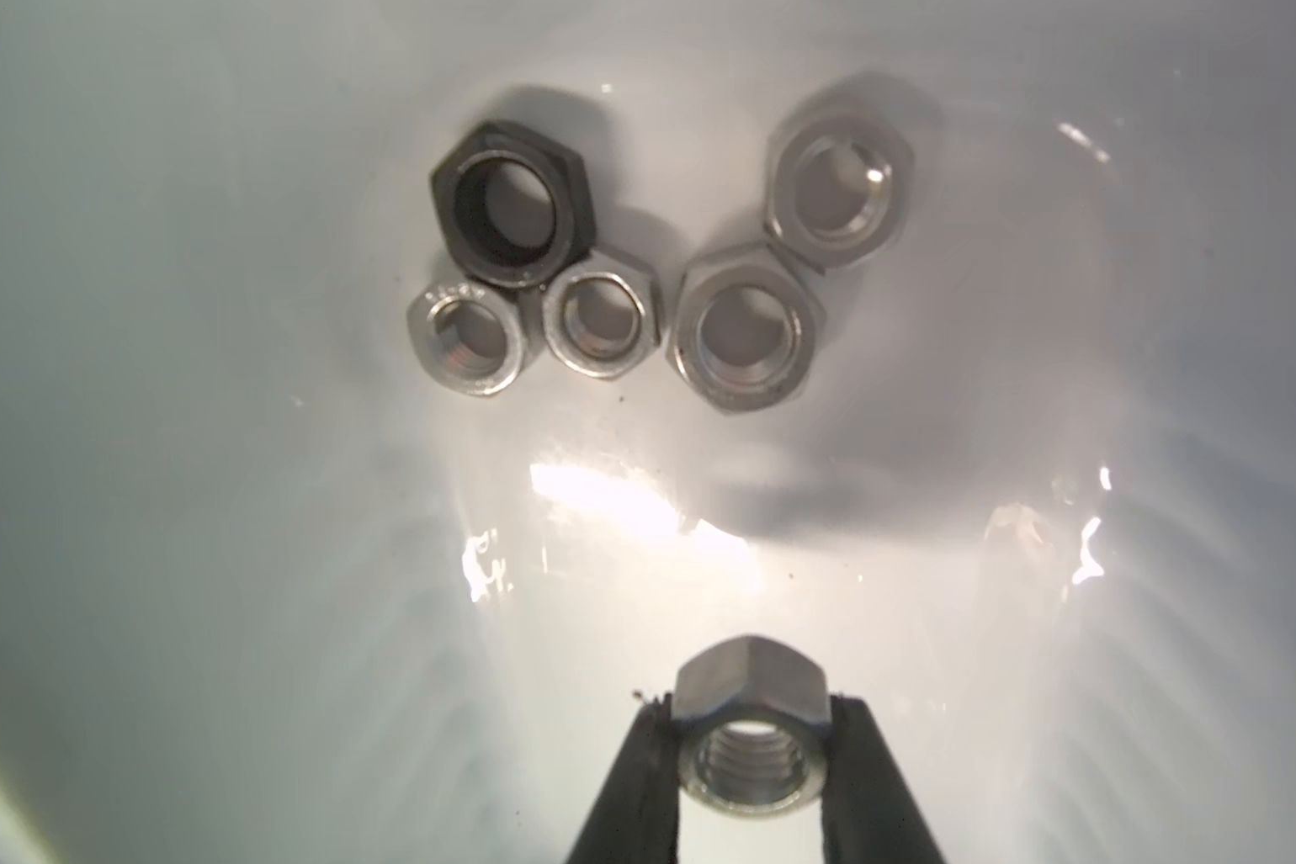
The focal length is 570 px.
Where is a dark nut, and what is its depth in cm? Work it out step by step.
Position in the image: (485, 252)
Opposite edges: (438, 219), (588, 187)
Apparent size = √((588 − 438)² + (219 − 187)²) = 153 px
True size ≈ 2.2 cm
Distance = focal length × true size ÷ apparent size = 570 × 2.2 ÷ 153 = 8.2 cm
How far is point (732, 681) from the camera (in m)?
0.08
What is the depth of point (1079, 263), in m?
0.09
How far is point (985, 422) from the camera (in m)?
0.11
